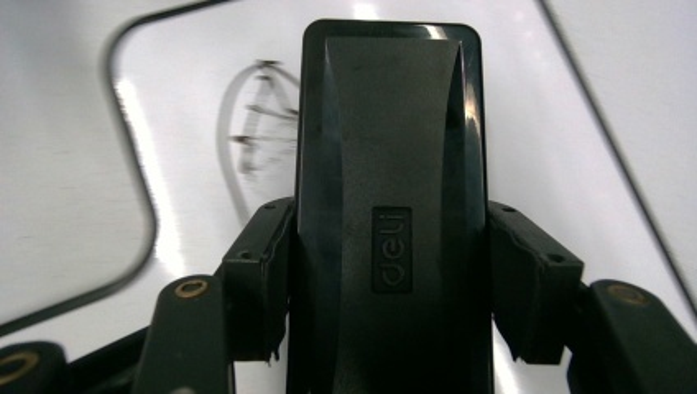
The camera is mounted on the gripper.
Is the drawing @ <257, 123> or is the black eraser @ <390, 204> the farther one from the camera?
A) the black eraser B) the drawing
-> B
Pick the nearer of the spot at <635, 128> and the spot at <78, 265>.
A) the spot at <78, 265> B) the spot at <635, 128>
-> A
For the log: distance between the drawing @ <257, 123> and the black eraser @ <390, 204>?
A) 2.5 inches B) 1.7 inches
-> A
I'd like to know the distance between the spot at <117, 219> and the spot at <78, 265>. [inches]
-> 0.7 inches
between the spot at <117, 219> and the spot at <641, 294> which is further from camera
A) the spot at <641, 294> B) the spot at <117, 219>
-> B
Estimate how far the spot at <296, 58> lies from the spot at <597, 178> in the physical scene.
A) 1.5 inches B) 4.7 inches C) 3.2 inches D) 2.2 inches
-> B
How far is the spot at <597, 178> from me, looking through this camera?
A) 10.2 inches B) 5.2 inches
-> B
